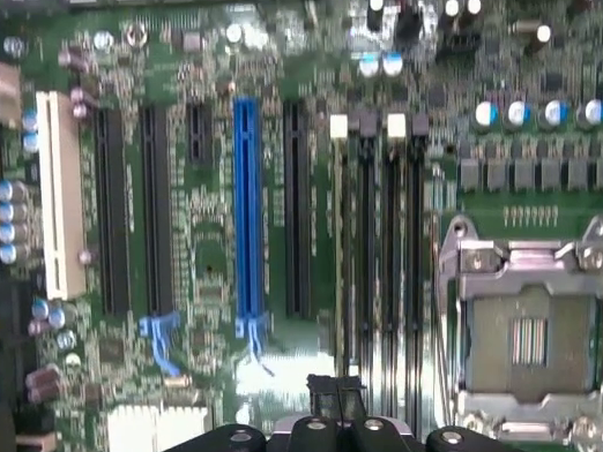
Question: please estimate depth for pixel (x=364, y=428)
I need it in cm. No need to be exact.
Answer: 10 centimetres.

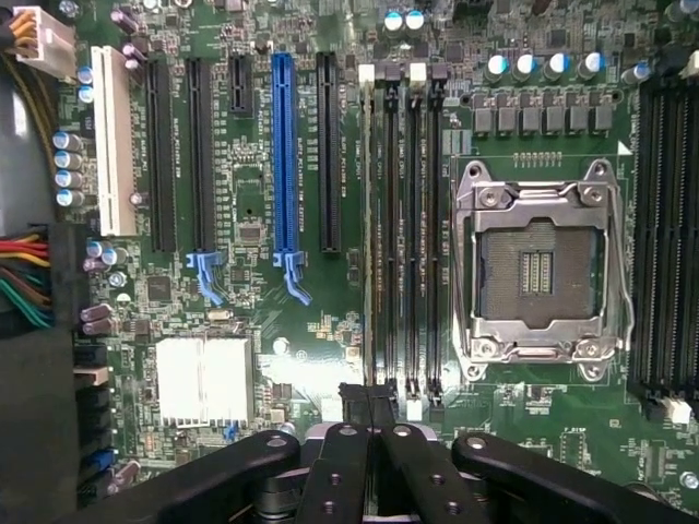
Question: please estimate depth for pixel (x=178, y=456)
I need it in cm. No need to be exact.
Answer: 22 centimetres.

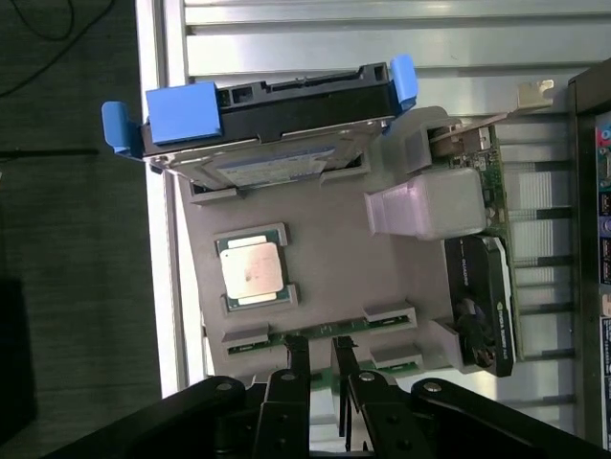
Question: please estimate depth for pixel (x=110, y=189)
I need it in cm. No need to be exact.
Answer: 112 centimetres.

